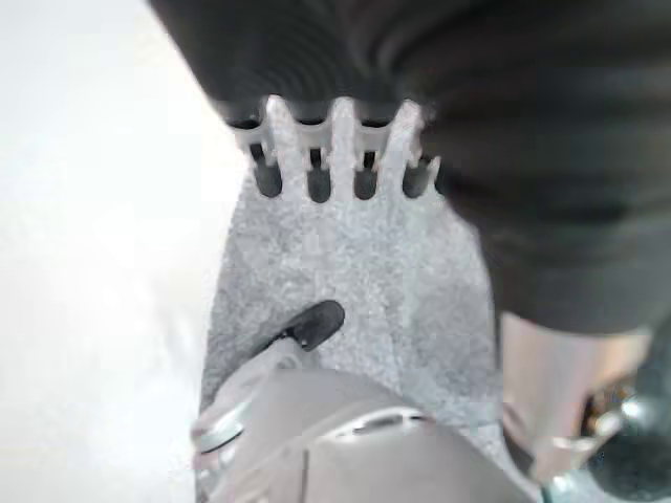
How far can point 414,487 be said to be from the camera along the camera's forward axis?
0.267 ft

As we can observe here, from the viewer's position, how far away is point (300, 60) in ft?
0.229

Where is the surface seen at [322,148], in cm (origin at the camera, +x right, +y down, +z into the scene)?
(-0.8, -5.5, 14.4)

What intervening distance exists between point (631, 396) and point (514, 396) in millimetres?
197

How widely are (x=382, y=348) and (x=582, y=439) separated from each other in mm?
533

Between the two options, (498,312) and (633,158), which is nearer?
(633,158)

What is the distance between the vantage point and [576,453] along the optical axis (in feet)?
0.272

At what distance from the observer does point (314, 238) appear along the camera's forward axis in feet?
2.000

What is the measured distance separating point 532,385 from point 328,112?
0.358 feet

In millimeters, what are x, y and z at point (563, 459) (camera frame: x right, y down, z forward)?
(58, 48, 84)

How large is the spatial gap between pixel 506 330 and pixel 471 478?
42 millimetres

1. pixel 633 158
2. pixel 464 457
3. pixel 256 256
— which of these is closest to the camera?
pixel 633 158

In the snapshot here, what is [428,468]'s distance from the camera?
87 millimetres

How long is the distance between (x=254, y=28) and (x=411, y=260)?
587mm

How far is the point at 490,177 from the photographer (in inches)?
1.86

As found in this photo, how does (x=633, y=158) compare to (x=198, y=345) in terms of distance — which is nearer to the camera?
(x=633, y=158)

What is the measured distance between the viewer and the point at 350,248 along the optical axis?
0.617m

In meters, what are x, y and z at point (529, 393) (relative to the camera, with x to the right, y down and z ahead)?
(0.048, 0.031, 0.082)

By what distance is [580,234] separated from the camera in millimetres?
44

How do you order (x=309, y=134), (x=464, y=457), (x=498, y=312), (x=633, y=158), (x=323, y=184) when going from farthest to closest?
(x=323, y=184) > (x=309, y=134) > (x=464, y=457) > (x=498, y=312) > (x=633, y=158)

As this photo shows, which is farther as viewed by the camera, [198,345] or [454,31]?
[198,345]

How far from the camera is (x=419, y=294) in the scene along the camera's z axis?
0.621 metres
